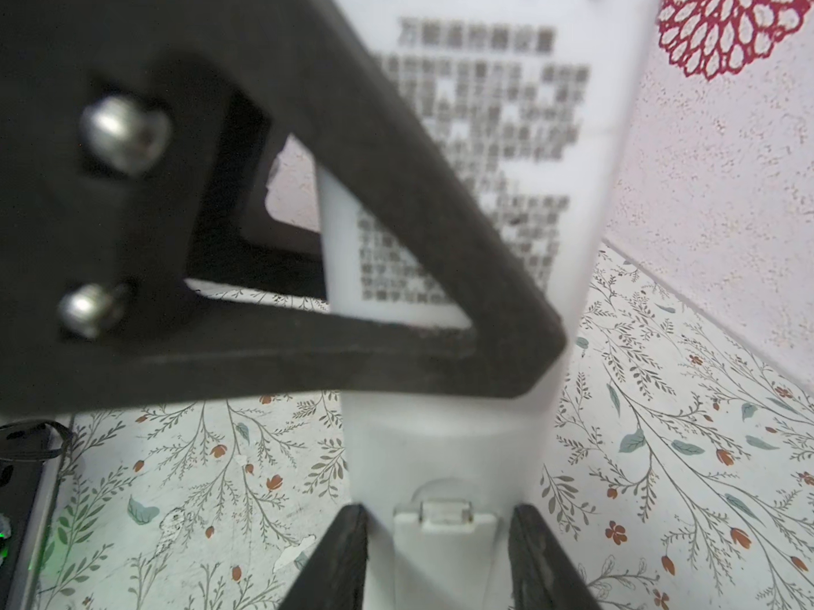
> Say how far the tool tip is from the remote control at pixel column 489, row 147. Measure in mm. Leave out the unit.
82
